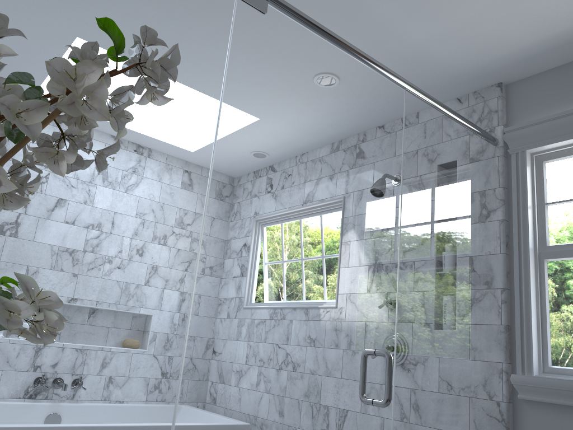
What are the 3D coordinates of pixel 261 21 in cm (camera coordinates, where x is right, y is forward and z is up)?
(-28, 554, 216)

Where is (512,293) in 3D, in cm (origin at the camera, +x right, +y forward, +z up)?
(102, 225, -35)

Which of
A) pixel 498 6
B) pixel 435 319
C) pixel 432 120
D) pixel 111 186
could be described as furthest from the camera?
pixel 432 120

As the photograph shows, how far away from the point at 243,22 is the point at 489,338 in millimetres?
4177

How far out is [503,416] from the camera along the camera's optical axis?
2109 millimetres

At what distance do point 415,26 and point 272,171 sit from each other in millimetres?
4169

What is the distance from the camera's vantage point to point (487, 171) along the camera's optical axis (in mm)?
5912

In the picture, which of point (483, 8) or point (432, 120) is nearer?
point (483, 8)

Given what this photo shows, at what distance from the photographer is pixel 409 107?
6159 mm

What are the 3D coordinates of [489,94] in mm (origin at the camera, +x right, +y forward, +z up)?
(1044, 2554, 621)

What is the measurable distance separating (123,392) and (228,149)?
9.82 ft

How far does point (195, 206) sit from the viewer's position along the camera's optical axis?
605 centimetres

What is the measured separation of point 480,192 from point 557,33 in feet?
12.5

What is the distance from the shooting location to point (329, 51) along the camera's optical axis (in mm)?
5762

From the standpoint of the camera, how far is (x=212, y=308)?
5491 mm

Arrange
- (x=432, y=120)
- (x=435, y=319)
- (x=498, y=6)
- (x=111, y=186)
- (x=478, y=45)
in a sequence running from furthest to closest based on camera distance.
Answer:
(x=432, y=120)
(x=111, y=186)
(x=435, y=319)
(x=478, y=45)
(x=498, y=6)

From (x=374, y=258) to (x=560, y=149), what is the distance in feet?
9.76

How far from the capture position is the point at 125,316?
5139 millimetres

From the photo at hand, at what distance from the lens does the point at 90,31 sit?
5.28m

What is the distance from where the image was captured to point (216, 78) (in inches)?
222

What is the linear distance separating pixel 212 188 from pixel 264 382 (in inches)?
103

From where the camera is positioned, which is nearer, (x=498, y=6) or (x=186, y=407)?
(x=498, y=6)

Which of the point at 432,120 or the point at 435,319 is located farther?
the point at 432,120
